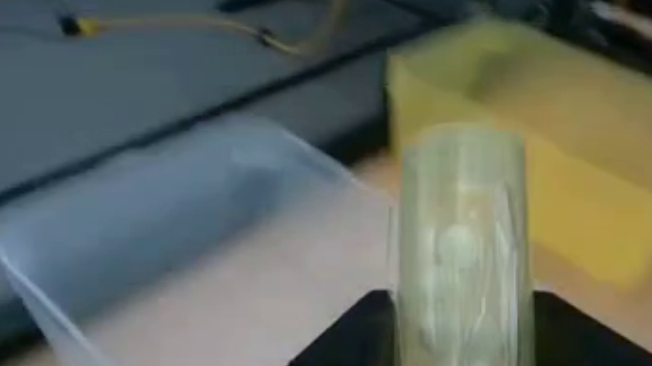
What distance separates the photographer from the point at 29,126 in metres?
2.25

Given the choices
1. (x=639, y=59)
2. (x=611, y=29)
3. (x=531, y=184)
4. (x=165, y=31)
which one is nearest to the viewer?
(x=531, y=184)

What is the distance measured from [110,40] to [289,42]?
76.1 cm

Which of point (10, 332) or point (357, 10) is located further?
point (357, 10)

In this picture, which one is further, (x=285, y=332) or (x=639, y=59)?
(x=639, y=59)

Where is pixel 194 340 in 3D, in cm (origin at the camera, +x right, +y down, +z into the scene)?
(-5.7, 6.9, 27.3)

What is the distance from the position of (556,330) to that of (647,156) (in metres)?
0.35

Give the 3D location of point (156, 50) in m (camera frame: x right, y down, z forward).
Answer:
(-0.713, -0.563, 2.777)

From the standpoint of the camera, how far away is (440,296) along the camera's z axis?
0.10 metres

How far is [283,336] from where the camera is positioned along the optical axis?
277mm

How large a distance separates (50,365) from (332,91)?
7.745 feet

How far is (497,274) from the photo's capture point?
0.331ft

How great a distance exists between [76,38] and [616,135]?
279.0cm

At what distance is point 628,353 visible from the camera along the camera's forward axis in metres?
0.07

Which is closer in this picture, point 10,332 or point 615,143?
point 10,332

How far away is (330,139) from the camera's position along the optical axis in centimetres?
37.6

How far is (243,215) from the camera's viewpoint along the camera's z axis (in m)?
0.32

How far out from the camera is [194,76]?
8.559ft

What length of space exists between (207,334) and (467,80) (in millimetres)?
257

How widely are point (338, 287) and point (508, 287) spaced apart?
7.96 inches

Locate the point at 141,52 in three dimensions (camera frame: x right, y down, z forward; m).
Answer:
(-0.768, -0.548, 2.749)

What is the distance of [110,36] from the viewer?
2.86 m

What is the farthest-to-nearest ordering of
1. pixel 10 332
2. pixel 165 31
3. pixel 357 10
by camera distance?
pixel 357 10 > pixel 165 31 > pixel 10 332
